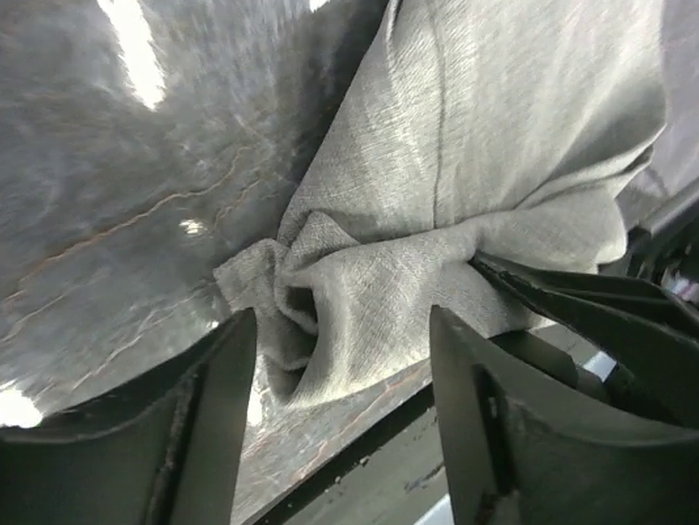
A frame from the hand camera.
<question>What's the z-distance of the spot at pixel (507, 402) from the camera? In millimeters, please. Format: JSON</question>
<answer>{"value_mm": 81}</answer>
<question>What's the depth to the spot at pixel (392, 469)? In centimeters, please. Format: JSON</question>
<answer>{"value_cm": 29.7}</answer>
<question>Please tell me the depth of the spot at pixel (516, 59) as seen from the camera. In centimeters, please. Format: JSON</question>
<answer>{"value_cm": 19.7}</answer>
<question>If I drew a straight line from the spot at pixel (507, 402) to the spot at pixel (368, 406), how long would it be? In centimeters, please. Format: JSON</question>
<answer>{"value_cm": 17.7}</answer>
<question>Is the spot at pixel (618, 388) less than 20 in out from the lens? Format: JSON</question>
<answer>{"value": true}</answer>
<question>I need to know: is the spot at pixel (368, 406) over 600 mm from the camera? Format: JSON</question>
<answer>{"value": false}</answer>
